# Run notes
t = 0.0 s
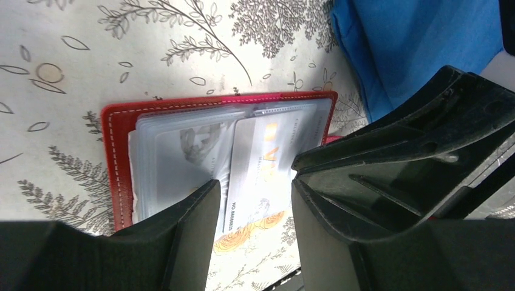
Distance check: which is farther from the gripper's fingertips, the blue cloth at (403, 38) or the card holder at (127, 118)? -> blue cloth
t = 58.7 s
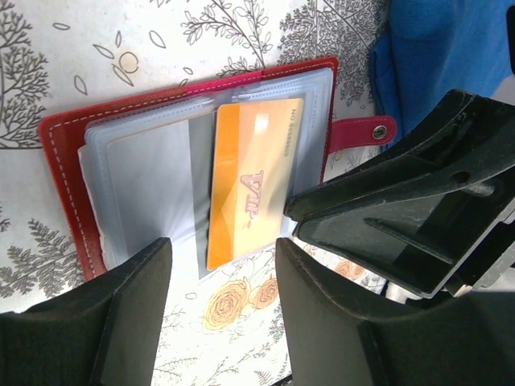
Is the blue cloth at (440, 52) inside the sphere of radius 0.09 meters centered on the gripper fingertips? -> no
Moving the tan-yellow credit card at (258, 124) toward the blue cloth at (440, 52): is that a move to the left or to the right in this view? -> right
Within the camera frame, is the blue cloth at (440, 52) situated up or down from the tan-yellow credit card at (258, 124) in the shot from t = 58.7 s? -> up
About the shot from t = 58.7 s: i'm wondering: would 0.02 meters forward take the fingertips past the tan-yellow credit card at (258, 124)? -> no
